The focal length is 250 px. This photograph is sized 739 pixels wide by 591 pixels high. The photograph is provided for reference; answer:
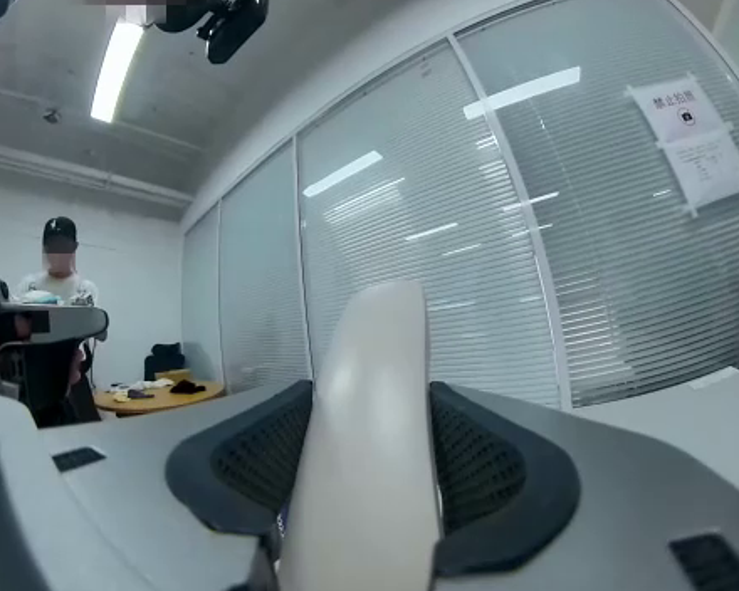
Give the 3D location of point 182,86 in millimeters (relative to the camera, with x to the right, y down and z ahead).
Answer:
(-1926, -2050, 1711)

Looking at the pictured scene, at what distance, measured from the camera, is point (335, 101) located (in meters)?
1.19

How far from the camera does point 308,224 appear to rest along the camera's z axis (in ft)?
4.29

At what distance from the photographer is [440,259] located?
890 millimetres

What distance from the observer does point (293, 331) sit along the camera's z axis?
135.7 centimetres

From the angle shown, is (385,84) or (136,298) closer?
(385,84)

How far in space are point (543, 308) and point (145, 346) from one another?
348.6 centimetres

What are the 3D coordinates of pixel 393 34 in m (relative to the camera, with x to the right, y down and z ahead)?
(0.136, -1.432, 0.981)

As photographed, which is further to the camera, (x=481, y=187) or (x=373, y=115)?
(x=373, y=115)

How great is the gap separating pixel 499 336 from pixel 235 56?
2929 mm

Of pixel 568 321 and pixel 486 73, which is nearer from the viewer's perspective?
pixel 568 321

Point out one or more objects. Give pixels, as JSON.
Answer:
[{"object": "glass wall", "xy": [541, 229]}, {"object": "notice", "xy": [687, 143]}]

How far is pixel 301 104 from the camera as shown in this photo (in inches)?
54.82

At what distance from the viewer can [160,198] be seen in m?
2.28

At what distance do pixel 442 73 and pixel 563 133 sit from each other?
0.60 meters

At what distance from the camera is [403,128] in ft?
3.19

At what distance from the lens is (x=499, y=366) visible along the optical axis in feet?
2.53

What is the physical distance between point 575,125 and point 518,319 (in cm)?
68.3
